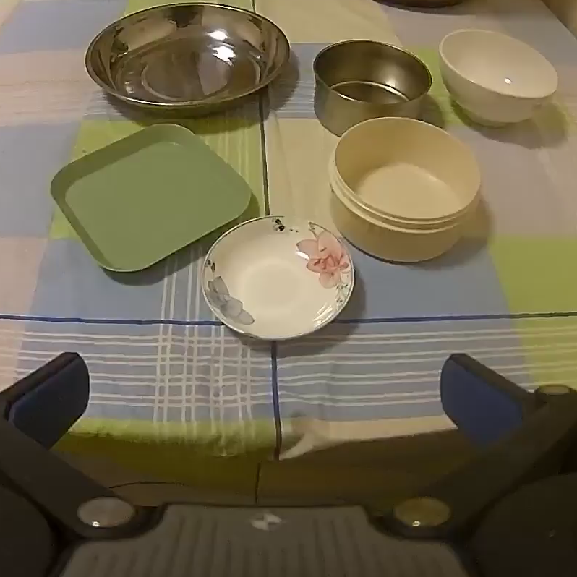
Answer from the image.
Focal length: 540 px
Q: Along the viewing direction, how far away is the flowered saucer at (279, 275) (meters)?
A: 0.379
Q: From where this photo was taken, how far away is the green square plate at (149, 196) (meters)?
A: 0.434
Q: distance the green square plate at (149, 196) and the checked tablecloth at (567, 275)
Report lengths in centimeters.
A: 34.6
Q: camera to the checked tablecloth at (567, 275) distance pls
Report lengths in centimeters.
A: 38.1
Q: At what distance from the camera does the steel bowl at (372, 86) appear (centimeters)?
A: 52.9
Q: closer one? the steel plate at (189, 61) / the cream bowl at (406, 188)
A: cream bowl
